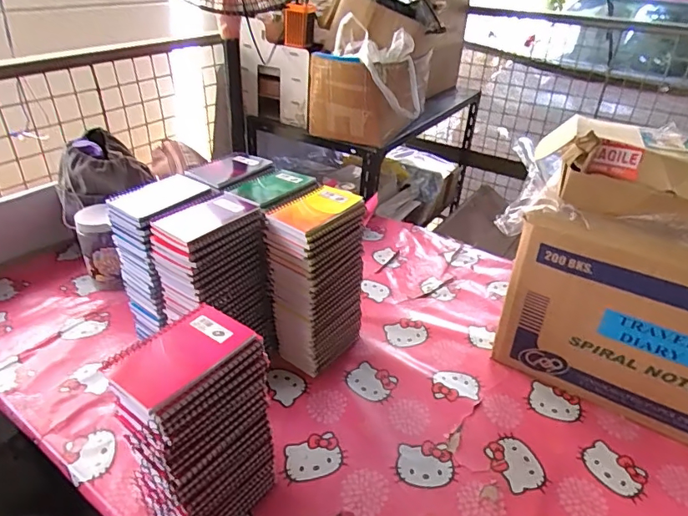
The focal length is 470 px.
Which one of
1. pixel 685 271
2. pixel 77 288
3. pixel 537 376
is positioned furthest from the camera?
pixel 77 288

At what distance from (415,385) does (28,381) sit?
0.63 meters

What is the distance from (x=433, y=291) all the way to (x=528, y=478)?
0.43 m

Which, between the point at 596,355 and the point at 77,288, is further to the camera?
the point at 77,288

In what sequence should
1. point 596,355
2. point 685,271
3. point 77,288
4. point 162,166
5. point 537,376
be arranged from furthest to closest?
point 162,166
point 77,288
point 537,376
point 596,355
point 685,271

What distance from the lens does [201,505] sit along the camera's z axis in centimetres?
52.8

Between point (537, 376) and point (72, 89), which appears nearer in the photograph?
point (537, 376)

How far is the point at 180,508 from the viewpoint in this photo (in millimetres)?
494

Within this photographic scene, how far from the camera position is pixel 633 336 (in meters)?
0.68

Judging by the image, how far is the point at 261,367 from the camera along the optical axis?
523mm

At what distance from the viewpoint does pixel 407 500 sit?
2.072 ft

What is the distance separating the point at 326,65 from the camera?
1.20 meters

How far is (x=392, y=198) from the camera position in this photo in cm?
148.7

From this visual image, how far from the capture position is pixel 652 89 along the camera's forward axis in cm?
158.3

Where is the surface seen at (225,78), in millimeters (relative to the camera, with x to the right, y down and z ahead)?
(-343, -519, 1367)

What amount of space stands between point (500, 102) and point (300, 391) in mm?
1530

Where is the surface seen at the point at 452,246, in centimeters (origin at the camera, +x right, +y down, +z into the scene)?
(27.0, -2.8, 117.6)

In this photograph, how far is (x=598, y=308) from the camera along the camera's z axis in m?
0.69

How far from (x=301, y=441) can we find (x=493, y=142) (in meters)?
1.73

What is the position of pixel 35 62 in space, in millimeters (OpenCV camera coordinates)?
(-608, -386, 936)

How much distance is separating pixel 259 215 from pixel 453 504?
1.575ft

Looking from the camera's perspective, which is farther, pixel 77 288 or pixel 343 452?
pixel 77 288

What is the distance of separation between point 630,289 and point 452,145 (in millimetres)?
1492
